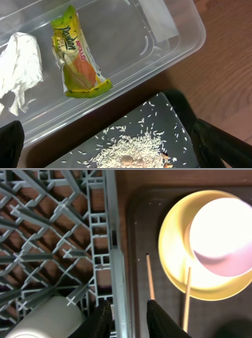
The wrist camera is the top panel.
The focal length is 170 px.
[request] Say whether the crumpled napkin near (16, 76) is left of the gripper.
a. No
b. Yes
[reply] b
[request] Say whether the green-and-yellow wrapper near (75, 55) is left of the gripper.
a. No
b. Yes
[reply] b
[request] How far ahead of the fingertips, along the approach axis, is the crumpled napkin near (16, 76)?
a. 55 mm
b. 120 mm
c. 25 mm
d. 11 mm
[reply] b
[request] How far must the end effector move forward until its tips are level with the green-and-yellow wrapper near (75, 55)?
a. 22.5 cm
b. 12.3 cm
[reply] b
